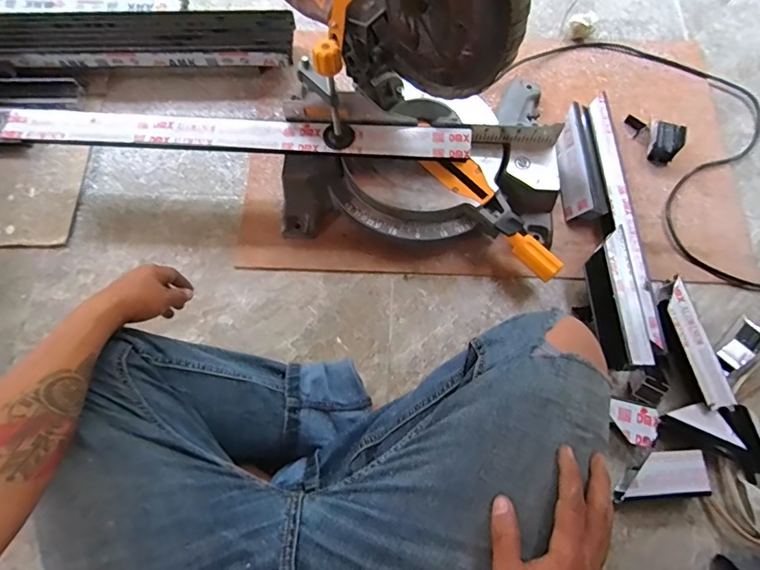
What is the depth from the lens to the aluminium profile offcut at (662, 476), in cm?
64.3
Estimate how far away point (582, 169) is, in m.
0.794
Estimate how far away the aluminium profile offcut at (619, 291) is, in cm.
70.0
